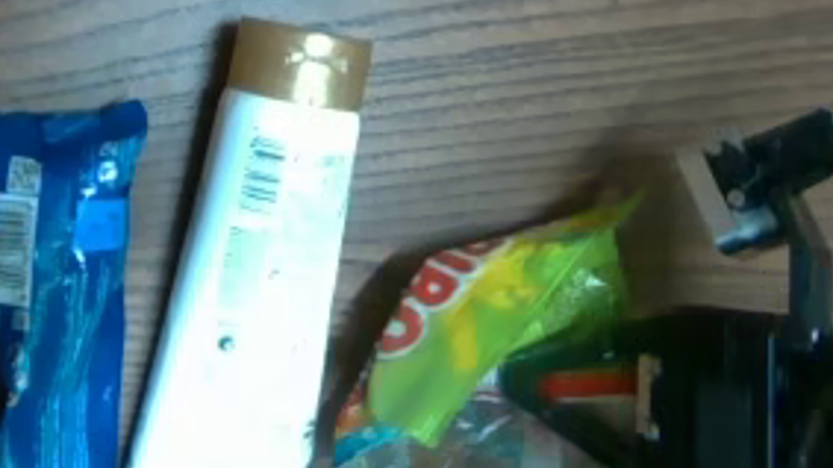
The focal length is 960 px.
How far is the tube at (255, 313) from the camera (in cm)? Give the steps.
Actual span ≈ 5.5 cm
Edges: (171, 302), (328, 323)
Apparent span = √((328 - 171)² + (323 - 302)²) = 158 px
Distance from the camera = focal length · actual span / apparent span = 960 · 5.5 / 158 = 33.4 cm
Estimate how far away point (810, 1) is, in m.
0.422
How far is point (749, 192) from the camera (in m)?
0.315
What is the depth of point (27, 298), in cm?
31.6
